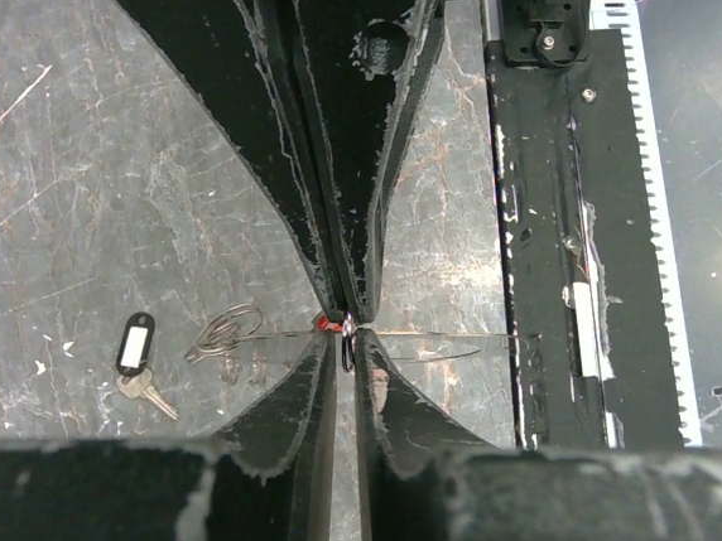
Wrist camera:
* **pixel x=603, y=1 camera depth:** 0.47 m
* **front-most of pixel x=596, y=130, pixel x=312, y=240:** pixel x=312, y=240
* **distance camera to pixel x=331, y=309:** 0.13 m
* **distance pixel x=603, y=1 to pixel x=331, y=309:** 0.46 m
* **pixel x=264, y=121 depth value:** 0.09 m
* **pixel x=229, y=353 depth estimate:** 0.40 m
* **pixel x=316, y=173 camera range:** 0.10 m
